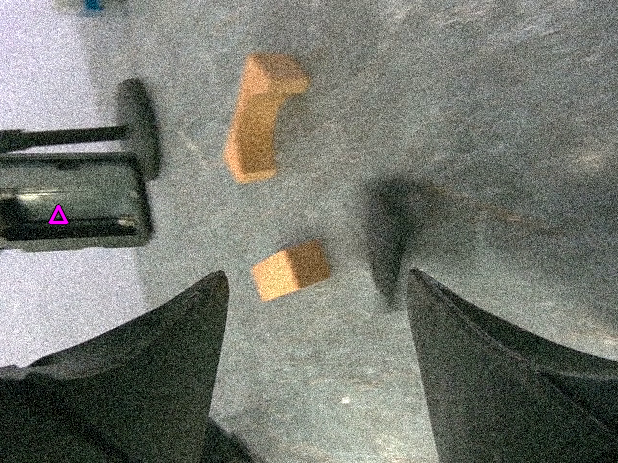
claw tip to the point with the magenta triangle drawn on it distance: 9.5cm
